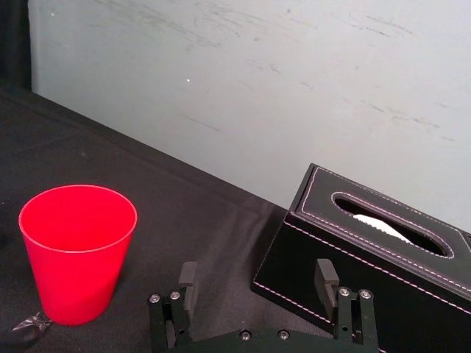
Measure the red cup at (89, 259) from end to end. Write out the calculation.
True span: about 9.2 cm
Edges: (68, 185), (104, 310)
Span in pixels = sqrt((104 - 68)^2 + (310 - 185)^2) = 130 px
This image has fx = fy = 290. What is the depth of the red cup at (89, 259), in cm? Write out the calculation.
Depth = focal length * true span / span in pixels = 290 * 9.2 / 130 = 20.5 cm
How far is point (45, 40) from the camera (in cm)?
77.5
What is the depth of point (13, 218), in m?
0.259
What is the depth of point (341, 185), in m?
0.304
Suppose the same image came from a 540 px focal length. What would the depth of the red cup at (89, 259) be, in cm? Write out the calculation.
Depth = focal length * true span / span in pixels = 540 * 9.2 / 130 = 38.2 cm
